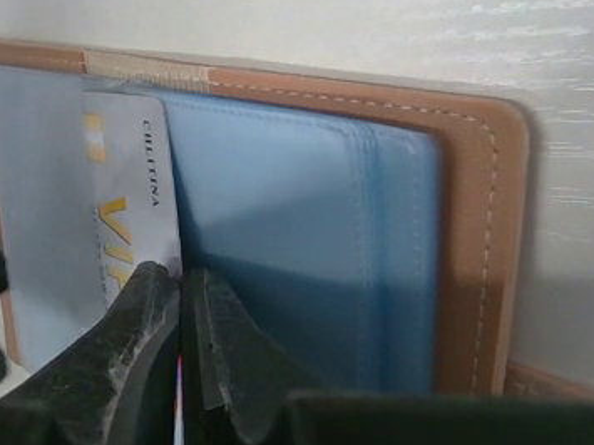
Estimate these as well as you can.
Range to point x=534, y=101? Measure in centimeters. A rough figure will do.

10

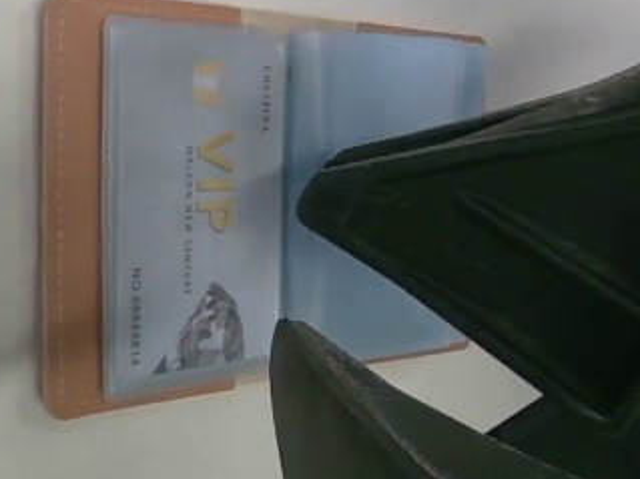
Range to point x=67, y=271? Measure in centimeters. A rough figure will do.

21

